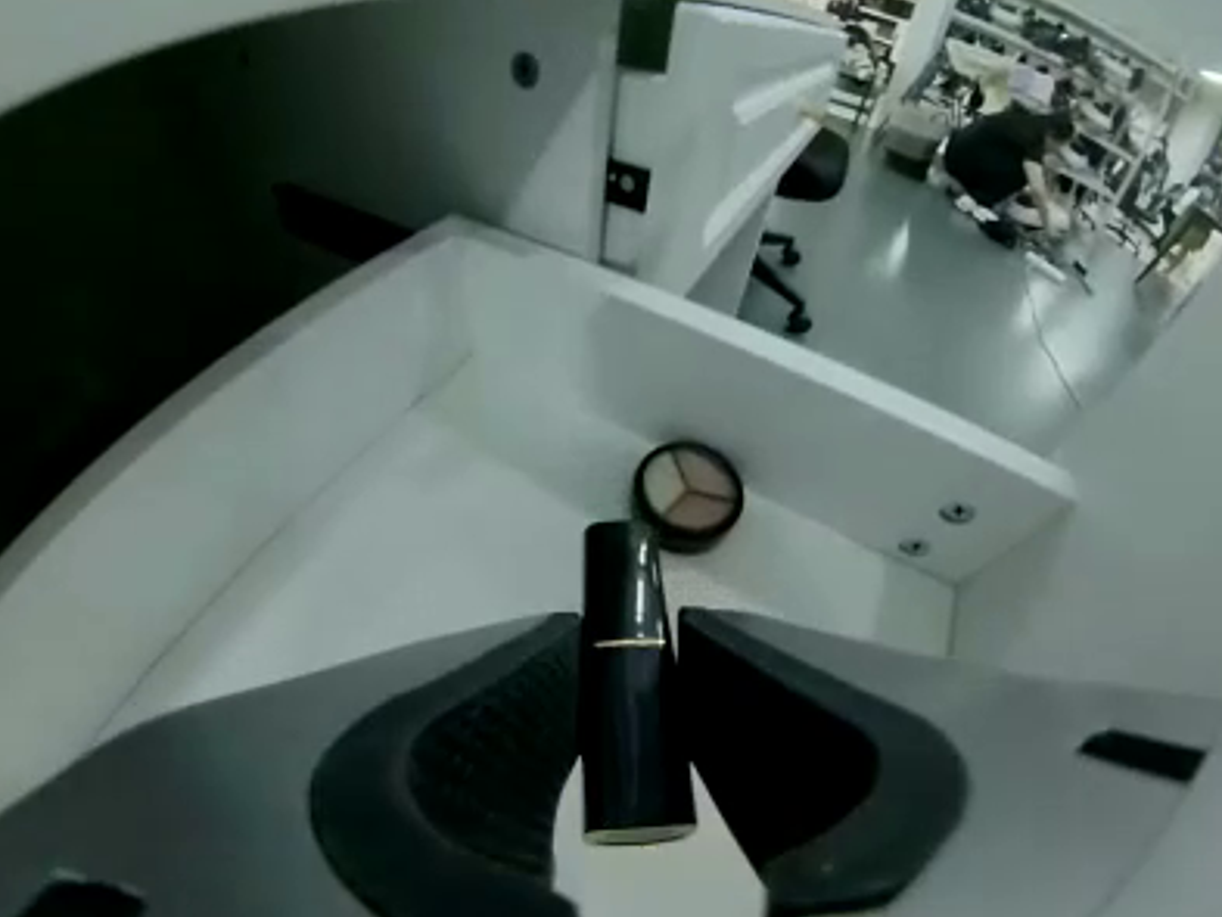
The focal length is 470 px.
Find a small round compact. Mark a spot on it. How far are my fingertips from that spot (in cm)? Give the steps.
Where the fingertips would meet: pixel (659, 612), depth ≈ 11.0 cm
Small round compact: pixel (685, 486), depth ≈ 20.0 cm
Ahead = object depth - fingertip depth = 20.0 - 11.0 = 9.0 cm
Right of the fingertips ≈ 1.7 cm
Down from the fingertips ≈ -1.4 cm
Distance = √(ahead² + right² + down²) = √(9.0² + 1.7² + (-1.4)²) = 9.3 cm
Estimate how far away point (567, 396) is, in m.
0.238
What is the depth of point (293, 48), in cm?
20.9
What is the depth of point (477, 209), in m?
0.225
